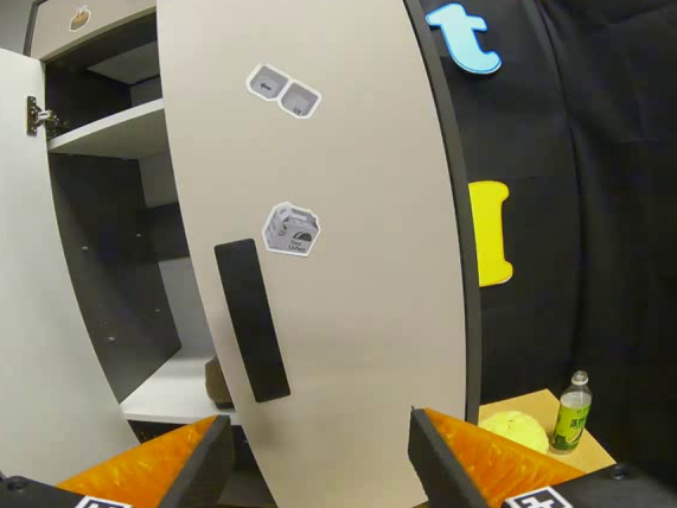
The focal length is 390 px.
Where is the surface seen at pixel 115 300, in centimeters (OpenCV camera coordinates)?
(-35.1, 8.6, 52.3)

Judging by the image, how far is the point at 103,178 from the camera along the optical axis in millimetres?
529

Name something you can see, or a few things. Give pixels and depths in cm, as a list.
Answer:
- shoe cabinet (119, 137): 44.3 cm

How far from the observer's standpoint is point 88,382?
15.63 inches

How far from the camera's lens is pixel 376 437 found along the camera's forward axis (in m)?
0.374

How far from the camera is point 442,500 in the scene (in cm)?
9.1

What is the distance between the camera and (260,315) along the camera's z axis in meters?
0.320

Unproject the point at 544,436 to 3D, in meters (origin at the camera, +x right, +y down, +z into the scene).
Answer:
(0.427, 0.416, 0.607)

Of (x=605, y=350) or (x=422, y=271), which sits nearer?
(x=422, y=271)

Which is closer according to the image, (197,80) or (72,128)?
(197,80)

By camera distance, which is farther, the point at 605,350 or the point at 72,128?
the point at 605,350

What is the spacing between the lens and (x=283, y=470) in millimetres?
349

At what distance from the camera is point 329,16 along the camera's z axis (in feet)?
0.995

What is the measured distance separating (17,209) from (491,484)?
1.595 ft

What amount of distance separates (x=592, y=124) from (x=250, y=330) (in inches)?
44.20

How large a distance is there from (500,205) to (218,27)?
922mm

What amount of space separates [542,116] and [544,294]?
2.017ft

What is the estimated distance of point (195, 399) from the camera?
48.7cm
